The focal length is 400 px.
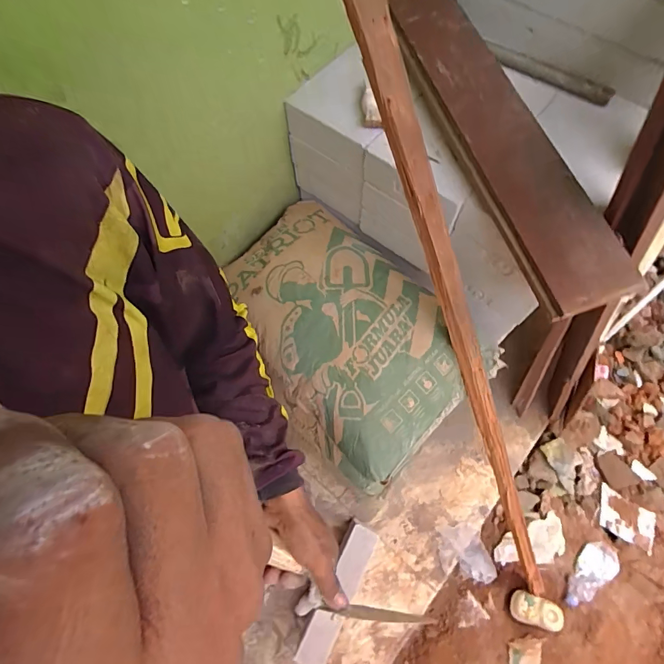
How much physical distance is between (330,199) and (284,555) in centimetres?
76.2

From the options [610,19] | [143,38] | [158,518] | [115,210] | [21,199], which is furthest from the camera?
[610,19]

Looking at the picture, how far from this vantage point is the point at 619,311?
1.62m

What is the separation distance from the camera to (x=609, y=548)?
4.306 feet

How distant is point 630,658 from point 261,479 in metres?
1.57

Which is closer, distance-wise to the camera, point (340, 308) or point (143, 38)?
point (143, 38)

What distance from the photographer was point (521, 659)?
119.5 centimetres

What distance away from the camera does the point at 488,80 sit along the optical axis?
672 mm

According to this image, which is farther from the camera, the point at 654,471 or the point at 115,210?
the point at 654,471

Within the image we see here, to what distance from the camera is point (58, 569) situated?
0.216 feet

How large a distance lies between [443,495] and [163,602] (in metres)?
1.44

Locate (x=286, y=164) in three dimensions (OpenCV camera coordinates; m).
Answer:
(-0.105, -0.385, 0.923)

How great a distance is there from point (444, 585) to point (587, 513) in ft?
1.85

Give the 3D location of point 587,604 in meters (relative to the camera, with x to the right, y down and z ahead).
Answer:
(0.812, 0.868, 1.273)

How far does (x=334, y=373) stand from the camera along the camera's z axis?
737 mm

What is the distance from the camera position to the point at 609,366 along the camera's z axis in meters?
1.61

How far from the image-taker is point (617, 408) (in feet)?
5.00

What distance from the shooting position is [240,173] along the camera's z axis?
32.67 inches

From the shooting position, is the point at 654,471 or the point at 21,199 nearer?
the point at 21,199

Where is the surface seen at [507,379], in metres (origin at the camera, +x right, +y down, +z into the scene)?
(0.661, 0.178, 1.503)

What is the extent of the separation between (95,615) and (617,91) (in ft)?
3.45

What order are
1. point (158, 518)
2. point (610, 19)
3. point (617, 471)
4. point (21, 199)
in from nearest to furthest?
point (158, 518)
point (21, 199)
point (610, 19)
point (617, 471)

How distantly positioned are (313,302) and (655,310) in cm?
168.9
